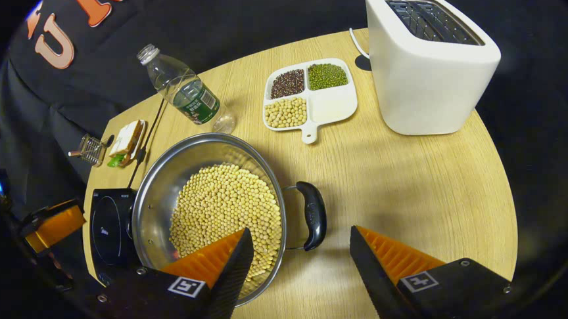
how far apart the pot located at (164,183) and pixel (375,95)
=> About 14.8 in
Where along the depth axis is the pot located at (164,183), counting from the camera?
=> About 12.0 in
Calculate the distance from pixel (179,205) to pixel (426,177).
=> About 14.2 in
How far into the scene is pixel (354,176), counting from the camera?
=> About 9.8 in
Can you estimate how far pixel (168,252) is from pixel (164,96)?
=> About 10.9 in
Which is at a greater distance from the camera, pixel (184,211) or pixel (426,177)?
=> Pixel (184,211)
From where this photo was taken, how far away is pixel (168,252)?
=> About 10.8 in
